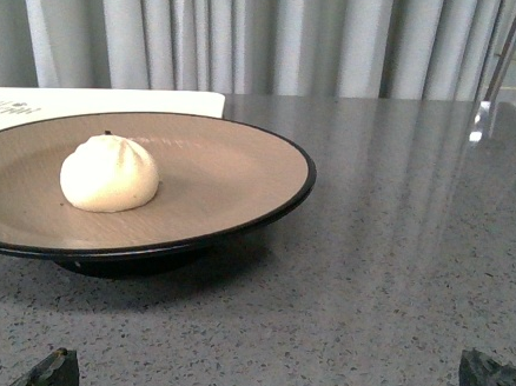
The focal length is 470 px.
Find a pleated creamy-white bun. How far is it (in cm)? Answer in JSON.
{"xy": [111, 175], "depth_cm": 26.5}
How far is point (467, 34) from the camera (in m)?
0.638
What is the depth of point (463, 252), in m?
0.291
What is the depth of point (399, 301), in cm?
24.5
